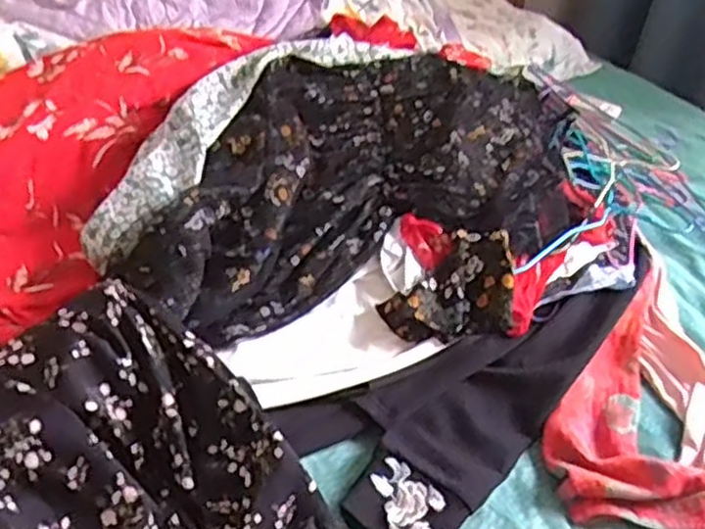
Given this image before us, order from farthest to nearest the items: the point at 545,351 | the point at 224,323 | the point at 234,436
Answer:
the point at 545,351 > the point at 224,323 > the point at 234,436

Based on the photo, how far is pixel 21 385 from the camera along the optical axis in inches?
23.88

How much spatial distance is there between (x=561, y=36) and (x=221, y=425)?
1.08m

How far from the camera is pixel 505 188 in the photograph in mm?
911

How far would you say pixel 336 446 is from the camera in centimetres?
73.0

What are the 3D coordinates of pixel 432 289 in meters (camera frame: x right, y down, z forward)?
(0.085, 0.027, 0.799)

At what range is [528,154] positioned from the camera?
983mm

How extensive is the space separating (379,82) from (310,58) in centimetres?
9.9

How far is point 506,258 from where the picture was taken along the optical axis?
80.7cm

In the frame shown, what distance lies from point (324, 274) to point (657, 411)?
0.38 meters

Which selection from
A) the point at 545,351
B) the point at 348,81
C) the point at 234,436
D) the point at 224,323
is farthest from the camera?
the point at 348,81

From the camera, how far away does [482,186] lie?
89.0cm

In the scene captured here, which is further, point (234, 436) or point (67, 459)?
point (234, 436)

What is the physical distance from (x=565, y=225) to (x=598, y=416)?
23.8 centimetres

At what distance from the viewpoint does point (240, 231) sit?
31.44 inches

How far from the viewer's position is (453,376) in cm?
78.4

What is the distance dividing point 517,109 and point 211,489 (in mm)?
709

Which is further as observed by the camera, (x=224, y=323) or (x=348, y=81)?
(x=348, y=81)

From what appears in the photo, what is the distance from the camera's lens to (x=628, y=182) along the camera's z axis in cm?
110.0

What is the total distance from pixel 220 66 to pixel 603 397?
0.61 m

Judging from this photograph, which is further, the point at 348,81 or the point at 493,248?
the point at 348,81

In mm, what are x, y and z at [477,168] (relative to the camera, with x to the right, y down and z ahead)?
(154, -118, 920)

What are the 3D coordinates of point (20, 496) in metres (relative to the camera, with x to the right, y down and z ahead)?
(-0.257, 0.179, 0.579)
